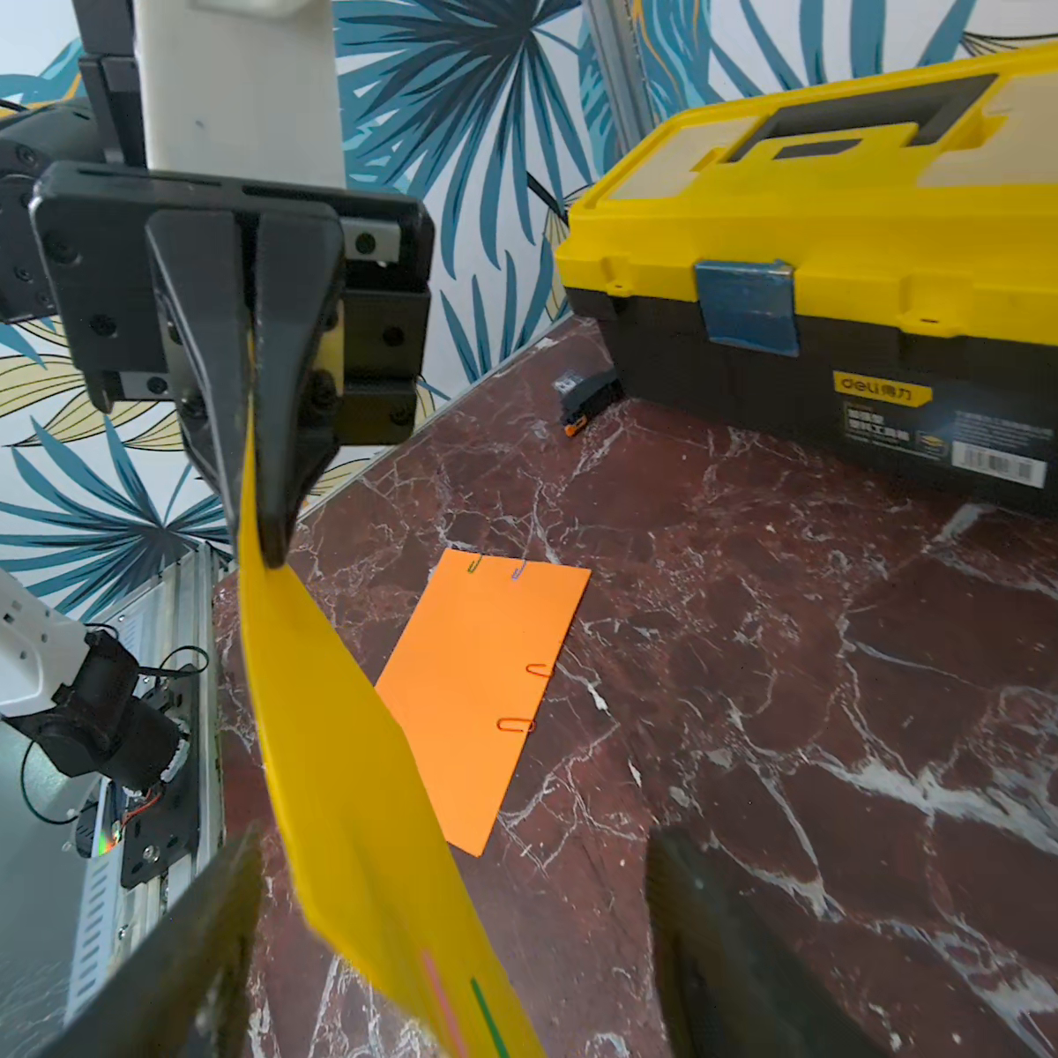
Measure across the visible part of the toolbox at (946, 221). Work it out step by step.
Actual size ≈ 24.4 cm
Opposite edges: (918, 69), (999, 502)
Size in the image = √((999 - 918)² + (502 - 69)²) = 441 px
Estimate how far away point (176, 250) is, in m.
0.136
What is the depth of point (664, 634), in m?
0.411
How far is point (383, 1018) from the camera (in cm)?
34.4
